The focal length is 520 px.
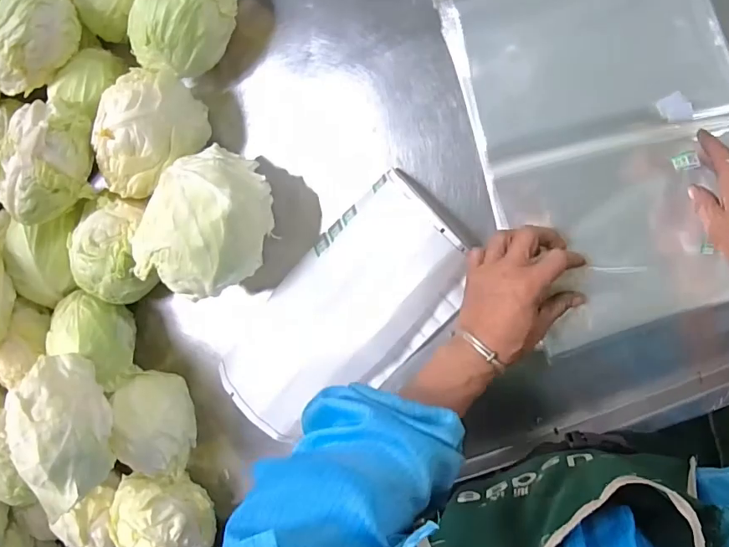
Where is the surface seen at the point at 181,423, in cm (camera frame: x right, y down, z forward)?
(-20.6, 14.8, 51.8)

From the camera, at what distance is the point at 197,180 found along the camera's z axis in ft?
1.395

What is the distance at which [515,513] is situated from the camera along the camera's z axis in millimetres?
277

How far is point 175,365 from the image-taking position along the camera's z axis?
23.35 inches

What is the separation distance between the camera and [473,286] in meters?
0.448

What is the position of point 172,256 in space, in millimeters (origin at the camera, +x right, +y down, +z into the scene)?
(-172, -20, 434)

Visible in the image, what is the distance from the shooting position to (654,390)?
43.6 cm

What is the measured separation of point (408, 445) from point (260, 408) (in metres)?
0.223

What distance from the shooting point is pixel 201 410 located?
1.864ft

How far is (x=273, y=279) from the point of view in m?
0.561

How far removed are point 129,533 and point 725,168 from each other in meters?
0.674

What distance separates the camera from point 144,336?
0.604 metres

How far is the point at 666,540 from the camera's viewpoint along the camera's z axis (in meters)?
0.218

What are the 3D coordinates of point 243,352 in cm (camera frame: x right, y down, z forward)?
(-13.0, 7.8, 53.2)

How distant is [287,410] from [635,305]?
14.19 inches

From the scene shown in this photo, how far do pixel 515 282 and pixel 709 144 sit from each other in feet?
0.680
